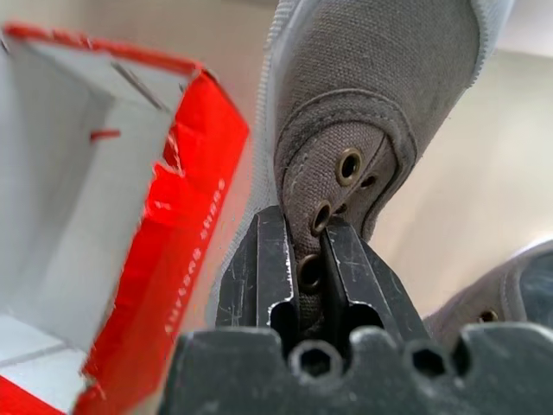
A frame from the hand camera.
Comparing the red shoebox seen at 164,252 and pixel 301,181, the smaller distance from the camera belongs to pixel 301,181.
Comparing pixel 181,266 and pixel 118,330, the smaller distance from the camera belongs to pixel 118,330.
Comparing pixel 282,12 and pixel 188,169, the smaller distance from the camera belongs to pixel 282,12.
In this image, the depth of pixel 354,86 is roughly 8 cm.
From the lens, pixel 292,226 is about 8 cm away.
